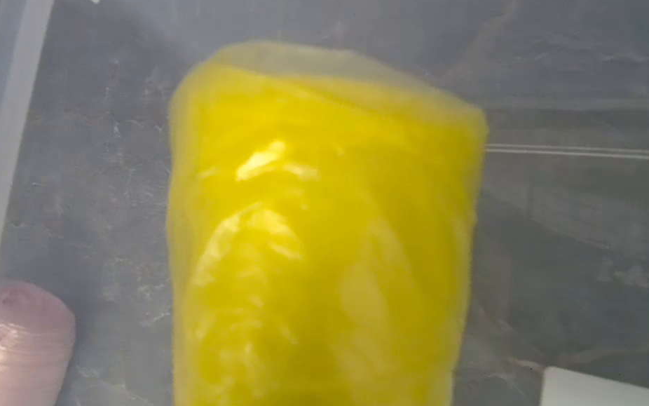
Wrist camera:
> Is the separation between pixel column 579, row 329 and the camera under 30 cm?
yes
> How far back from pixel column 318, row 298 is pixel column 542, row 188 along the optical axis? In centimetres, please. Just the number.
8.8
> Camera distance of pixel column 558, row 66? In centimetres, please. Just the number.
15.1
> Could you check if pixel column 298, row 250 is closer to the camera than 3.4 cm?
no
> depth from camera for pixel column 83, row 116
In centimetres, please. Just the number.
21.9
